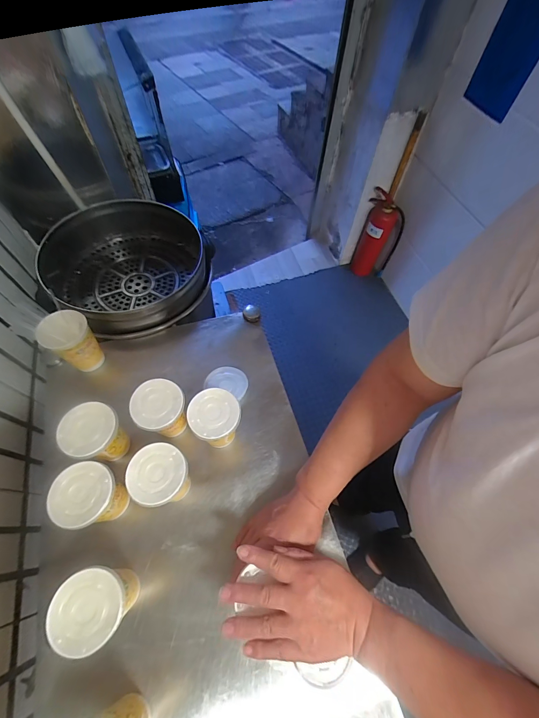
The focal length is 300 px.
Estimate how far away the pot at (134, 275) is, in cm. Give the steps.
Edge pixels: (35, 267), (210, 267)
Physical size ≈ 40.3 cm
Size in pixels = 210 - 35 = 175 px
Depth = focal length × physical size / size in pixels = 300 × 40.3 / 175 = 69.1 cm
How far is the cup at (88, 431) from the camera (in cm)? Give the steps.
Edge pixels: (55, 439), (129, 439)
Physical size ≈ 11.6 cm
Size in pixels = 129 - 55 = 74 px
Depth = focal length × physical size / size in pixels = 300 × 11.6 / 74 = 47.0 cm
